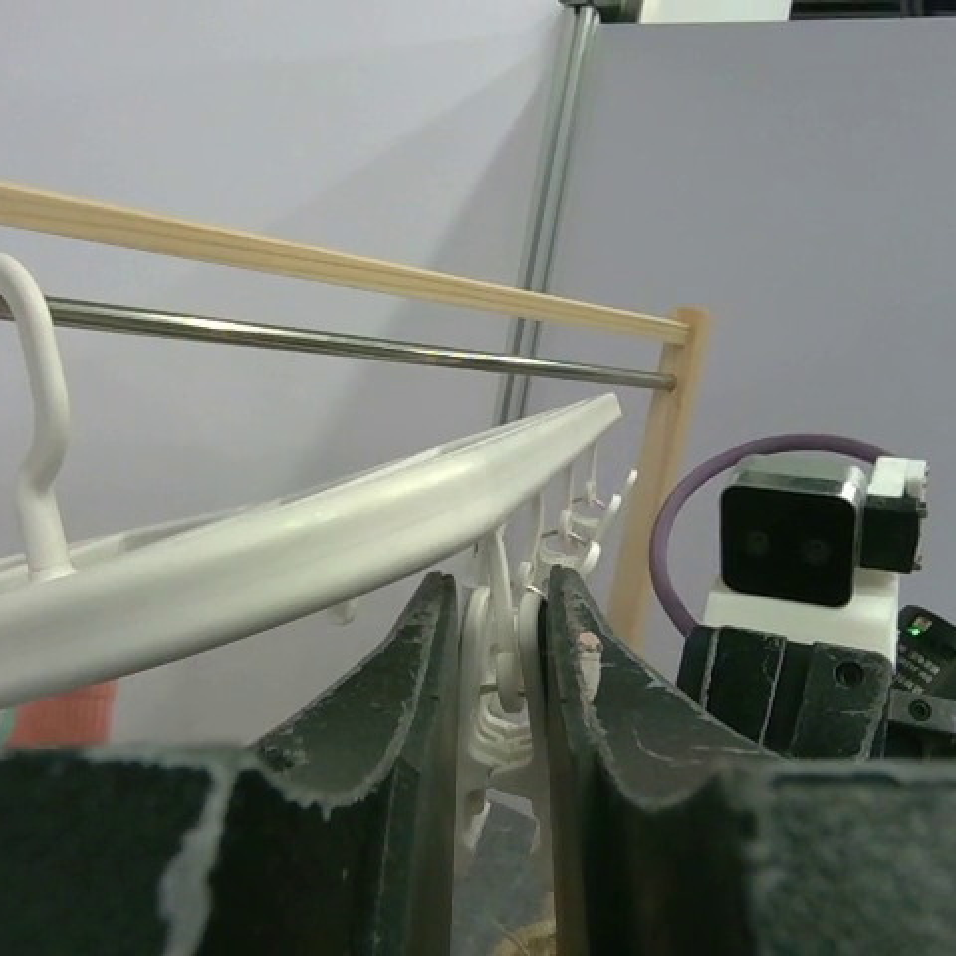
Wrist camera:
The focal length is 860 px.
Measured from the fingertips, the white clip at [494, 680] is 1.7 cm away.
